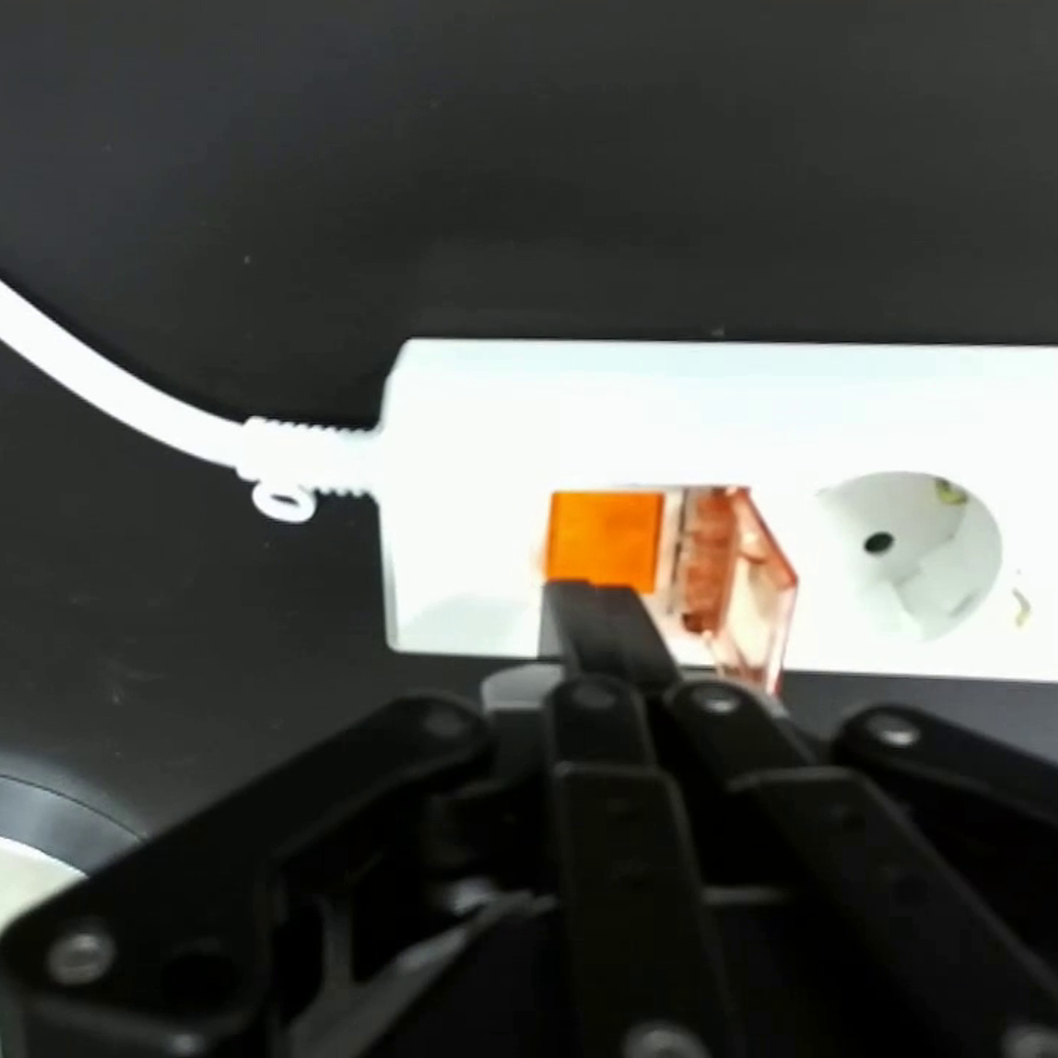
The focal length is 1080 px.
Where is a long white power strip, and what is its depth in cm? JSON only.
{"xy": [1051, 512], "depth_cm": 18.0}
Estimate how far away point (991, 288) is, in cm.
19.5
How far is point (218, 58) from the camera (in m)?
0.185
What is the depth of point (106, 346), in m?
0.218
